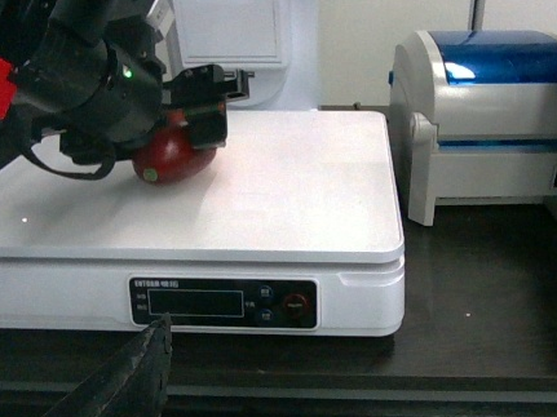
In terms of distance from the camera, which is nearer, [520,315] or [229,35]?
[520,315]

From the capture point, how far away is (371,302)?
365 mm

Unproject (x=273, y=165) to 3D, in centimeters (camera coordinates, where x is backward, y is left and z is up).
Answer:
(-47.4, 0.4, 3.8)

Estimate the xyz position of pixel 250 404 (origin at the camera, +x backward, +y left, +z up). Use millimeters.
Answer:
(-383, 20, -144)

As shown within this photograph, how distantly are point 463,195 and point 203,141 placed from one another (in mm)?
268

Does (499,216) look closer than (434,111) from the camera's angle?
No

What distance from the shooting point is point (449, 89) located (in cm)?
46.9

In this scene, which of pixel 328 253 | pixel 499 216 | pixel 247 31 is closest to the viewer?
pixel 328 253

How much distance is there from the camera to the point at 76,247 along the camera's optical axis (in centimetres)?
37.4

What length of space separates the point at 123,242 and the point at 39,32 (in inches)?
6.16

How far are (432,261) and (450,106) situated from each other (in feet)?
0.477

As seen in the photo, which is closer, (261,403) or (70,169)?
(261,403)

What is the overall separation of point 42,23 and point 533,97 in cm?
40.1

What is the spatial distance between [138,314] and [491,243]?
1.091 ft

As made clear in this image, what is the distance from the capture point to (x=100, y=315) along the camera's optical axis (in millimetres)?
391

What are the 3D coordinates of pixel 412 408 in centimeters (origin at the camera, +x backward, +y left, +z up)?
(-37.3, -9.9, -14.8)

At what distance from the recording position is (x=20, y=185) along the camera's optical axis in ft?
1.520

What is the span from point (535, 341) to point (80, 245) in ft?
1.121

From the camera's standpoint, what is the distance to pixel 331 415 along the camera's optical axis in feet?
1.251

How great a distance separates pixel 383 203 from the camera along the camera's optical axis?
0.405 metres

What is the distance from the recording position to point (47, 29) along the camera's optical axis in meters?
0.262

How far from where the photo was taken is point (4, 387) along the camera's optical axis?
390 millimetres

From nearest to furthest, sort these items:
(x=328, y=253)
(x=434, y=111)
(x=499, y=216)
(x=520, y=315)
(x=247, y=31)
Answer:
(x=328, y=253) → (x=520, y=315) → (x=434, y=111) → (x=499, y=216) → (x=247, y=31)
